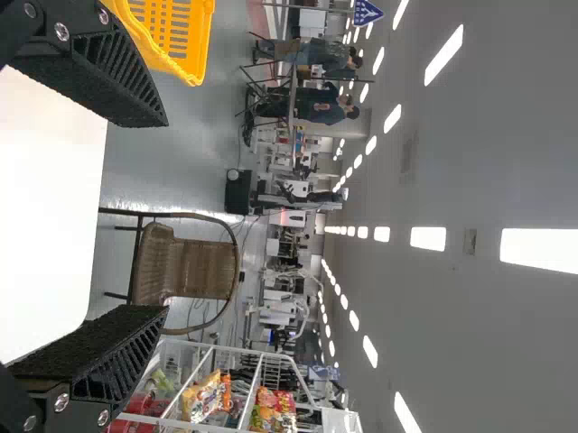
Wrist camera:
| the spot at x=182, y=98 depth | 2.89 m |
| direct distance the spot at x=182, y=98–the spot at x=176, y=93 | 0.14 m |
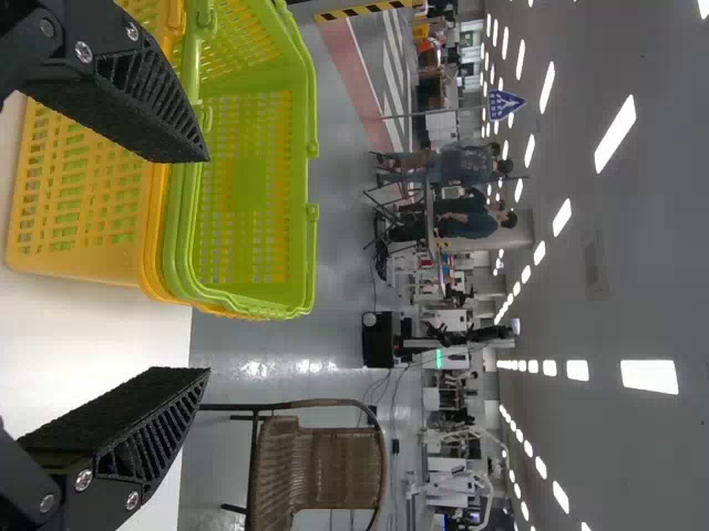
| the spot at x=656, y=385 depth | 3.77 m |
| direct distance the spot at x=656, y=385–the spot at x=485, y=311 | 4.82 m |
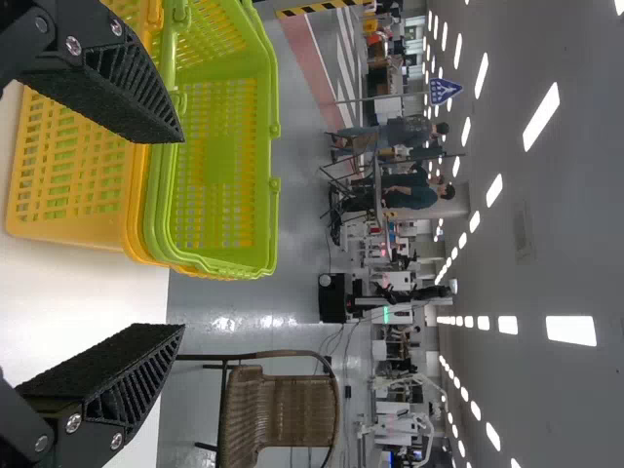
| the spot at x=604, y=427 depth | 3.40 m |
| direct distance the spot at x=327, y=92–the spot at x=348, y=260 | 2.84 m |
